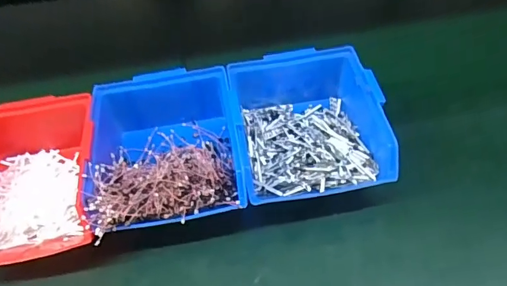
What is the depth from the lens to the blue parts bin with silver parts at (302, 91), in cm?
38.2
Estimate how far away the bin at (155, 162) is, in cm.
37.1
